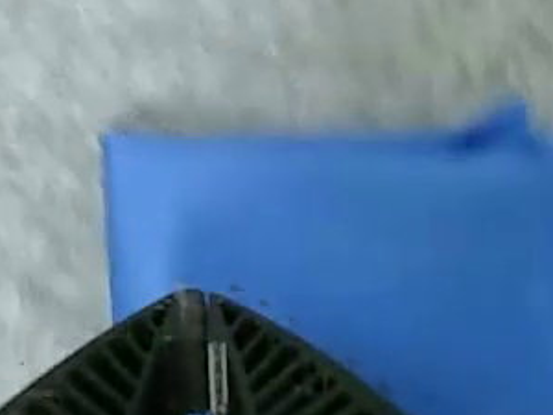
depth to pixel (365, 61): 20 centimetres.
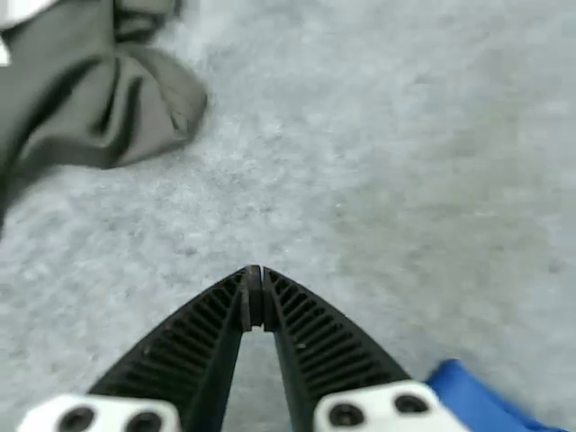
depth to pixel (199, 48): 17 centimetres.
